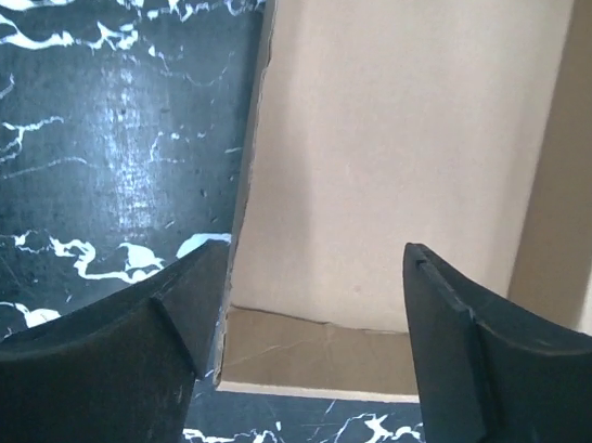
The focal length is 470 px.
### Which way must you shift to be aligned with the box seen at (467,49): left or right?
right

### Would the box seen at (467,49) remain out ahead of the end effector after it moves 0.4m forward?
no

